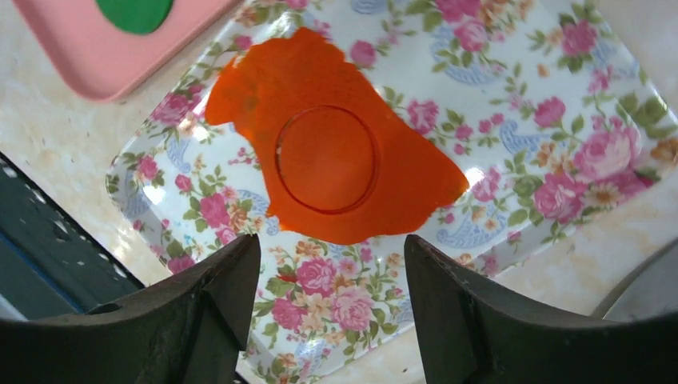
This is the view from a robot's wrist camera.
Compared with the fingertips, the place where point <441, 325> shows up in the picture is lower.
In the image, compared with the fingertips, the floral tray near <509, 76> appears higher.
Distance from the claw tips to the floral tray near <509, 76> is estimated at 13 centimeters.
